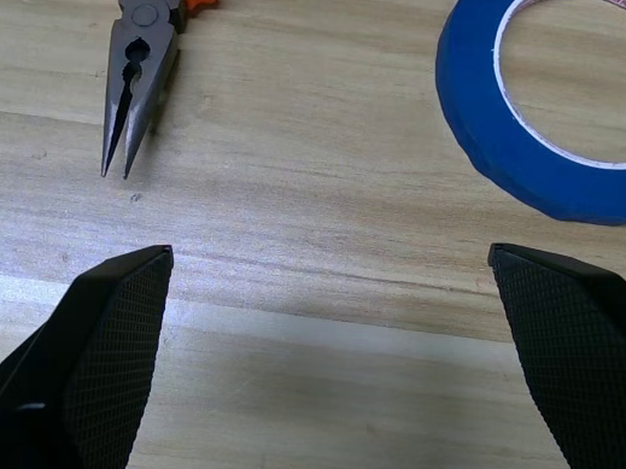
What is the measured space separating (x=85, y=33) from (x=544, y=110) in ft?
0.592

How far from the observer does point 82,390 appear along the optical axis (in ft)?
0.199

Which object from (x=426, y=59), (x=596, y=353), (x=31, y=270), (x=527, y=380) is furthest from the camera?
(x=426, y=59)

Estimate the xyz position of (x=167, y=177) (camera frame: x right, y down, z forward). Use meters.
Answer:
(-0.053, -0.020, 0.168)

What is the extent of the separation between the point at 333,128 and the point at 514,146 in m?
0.065

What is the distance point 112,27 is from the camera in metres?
0.161

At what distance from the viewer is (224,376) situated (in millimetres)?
161

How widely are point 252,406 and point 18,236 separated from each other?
0.329 ft

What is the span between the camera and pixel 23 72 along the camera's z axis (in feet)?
0.557

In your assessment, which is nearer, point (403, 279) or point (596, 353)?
point (596, 353)

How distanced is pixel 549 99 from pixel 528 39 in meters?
0.026

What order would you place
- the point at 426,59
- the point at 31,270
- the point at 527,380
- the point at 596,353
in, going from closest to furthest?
1. the point at 596,353
2. the point at 527,380
3. the point at 31,270
4. the point at 426,59

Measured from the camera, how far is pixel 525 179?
0.565 feet

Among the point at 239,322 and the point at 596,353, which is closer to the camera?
the point at 596,353

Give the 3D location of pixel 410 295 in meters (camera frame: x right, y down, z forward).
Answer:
(0.034, 0.022, 0.172)

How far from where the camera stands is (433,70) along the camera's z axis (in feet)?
0.609

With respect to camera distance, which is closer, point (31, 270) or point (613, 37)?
point (31, 270)

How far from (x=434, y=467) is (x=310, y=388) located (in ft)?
0.161

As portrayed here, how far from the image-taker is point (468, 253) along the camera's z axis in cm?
17.7

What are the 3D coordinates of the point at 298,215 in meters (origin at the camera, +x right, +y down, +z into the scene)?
(-0.005, -0.007, 0.172)

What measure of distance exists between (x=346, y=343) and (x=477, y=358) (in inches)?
1.83

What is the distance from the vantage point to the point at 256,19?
18.1 cm

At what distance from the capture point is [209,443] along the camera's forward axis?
15.7 cm
